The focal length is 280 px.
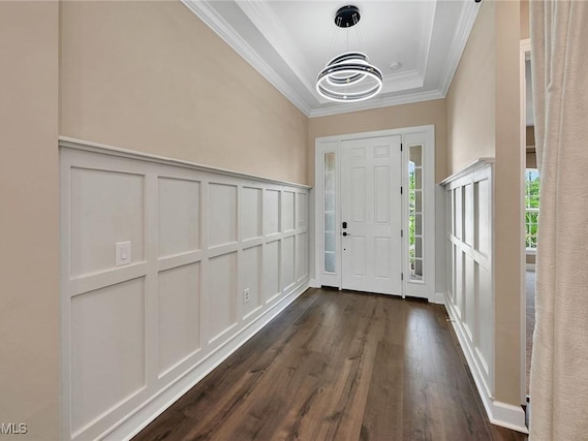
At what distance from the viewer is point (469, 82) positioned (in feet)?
7.84

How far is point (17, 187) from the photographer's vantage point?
41.1 inches

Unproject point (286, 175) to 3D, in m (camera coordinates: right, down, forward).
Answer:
(-0.10, -0.60, 3.69)

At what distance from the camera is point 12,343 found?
1041mm

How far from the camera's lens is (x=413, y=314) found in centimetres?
336

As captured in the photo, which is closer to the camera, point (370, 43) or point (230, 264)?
point (230, 264)

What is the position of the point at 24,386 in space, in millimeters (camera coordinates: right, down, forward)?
(-1059, 652, 1069)

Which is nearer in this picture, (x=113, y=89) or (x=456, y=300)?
(x=113, y=89)

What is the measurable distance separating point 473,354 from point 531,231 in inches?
179

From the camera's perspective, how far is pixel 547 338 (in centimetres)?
72

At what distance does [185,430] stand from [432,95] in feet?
14.3

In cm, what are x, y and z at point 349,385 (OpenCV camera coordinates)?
(40, 118, 201)

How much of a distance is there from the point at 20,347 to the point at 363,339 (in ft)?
8.14

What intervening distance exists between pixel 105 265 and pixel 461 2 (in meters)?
3.01

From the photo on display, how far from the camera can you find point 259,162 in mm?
3016

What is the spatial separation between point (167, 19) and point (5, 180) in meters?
1.48

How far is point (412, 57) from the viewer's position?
10.6 ft

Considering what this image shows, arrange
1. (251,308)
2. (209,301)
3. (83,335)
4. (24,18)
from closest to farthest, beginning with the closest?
(24,18)
(83,335)
(209,301)
(251,308)

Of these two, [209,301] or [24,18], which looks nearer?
[24,18]

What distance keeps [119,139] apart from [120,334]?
1.07 m

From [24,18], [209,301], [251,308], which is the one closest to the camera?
[24,18]

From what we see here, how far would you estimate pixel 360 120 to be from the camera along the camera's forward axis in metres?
4.16

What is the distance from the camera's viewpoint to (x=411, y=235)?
156 inches
